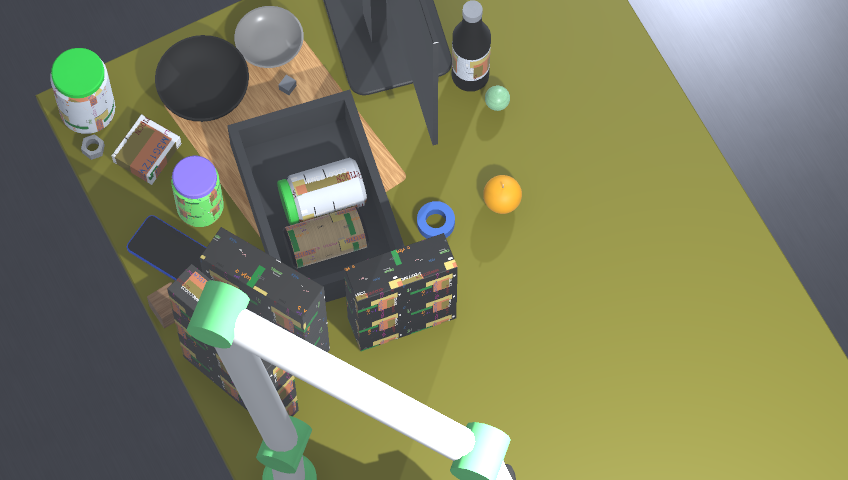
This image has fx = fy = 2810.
[request] From the camera's point of view, which is nearer: the nut at (x=90, y=141) or the surface at (x=0, y=316)?
[reply] The closer one is the nut at (x=90, y=141).
[request] what depth is the jar at (x=322, y=191) at
Use feet. No need to be exact.
[reply] The jar at (x=322, y=191) sits about 14 ft away.
[request] How distant is the box at (x=401, y=292) from the jar at (x=322, y=191)? Use feet. No need to be exact.
[reply] About 1 ft.
[request] Give the depth of the surface at (x=697, y=402) relative to the camera. Use feet. No need to be exact.
[reply] Roughly 14 ft.
[request] Depth check: which is nearer the camera, the box at (x=401, y=292) or the surface at (x=39, y=358)?
[reply] Pretty sure it's the box at (x=401, y=292).
[request] In this picture, how far from the camera is the surface at (x=56, y=402)? Use feet. No need to be exact.
[reply] The camera is 16 ft from the surface at (x=56, y=402).
[request] what depth is the surface at (x=86, y=128) at
Use feet. No need to be exact.
[reply] Approximately 14 ft.
[request] how far is it the nut at (x=90, y=141) to the surface at (x=697, y=402)
Use feet. No need to be exact.
[reply] Close to 3 ft.
